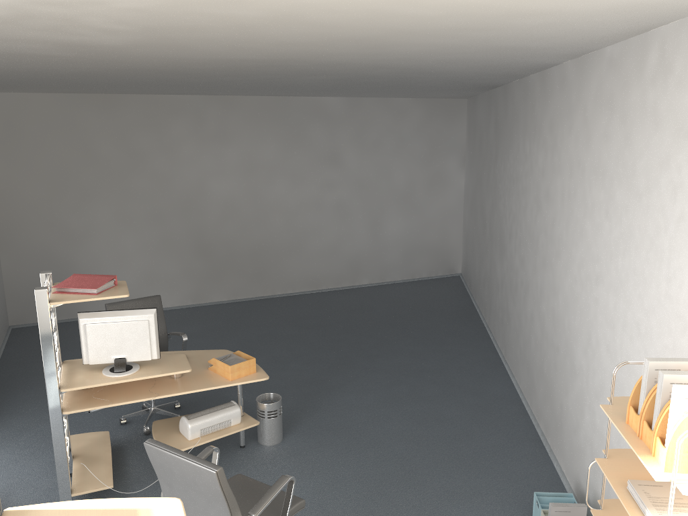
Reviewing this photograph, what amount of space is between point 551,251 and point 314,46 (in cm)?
255

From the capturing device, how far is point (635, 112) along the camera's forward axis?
3166 millimetres

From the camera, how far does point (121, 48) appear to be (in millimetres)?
3497

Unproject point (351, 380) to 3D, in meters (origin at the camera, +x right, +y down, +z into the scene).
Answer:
(0.08, 1.26, 6.10)

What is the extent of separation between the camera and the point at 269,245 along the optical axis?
9.00m

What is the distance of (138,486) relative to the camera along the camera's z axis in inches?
170

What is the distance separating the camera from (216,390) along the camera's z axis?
19.3 ft

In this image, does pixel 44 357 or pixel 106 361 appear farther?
pixel 106 361

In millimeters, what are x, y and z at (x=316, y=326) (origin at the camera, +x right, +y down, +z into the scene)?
(-355, 898, 7772)

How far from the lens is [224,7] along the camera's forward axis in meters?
2.35

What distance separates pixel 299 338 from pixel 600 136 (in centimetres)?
458

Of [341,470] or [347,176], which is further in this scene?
[347,176]

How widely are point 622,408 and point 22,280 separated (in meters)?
7.55

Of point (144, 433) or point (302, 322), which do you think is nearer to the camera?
point (144, 433)

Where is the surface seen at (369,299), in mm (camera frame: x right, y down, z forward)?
(391, 625, 9009)

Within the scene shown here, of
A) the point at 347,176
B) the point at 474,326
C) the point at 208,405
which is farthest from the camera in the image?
the point at 347,176

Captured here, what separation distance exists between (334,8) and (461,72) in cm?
302

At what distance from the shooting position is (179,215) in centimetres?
839

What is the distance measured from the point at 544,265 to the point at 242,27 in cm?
326

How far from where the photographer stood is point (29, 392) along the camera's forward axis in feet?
19.3

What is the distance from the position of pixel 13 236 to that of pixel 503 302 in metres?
6.15

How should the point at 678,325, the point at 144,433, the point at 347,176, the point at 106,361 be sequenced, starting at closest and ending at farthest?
the point at 678,325, the point at 106,361, the point at 144,433, the point at 347,176

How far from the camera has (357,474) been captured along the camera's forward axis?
445 cm
